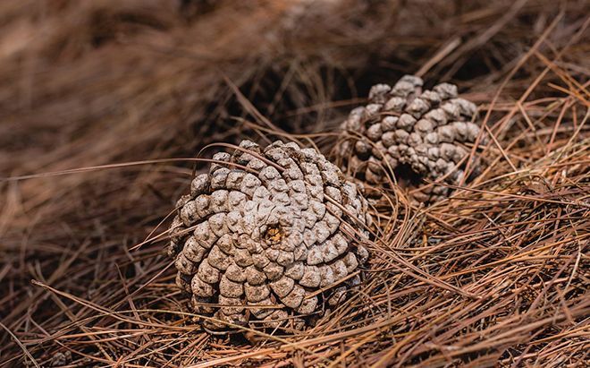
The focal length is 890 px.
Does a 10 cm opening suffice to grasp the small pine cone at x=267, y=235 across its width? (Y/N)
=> Y
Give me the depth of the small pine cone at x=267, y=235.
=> It's roughly 34.9 cm from the lens.
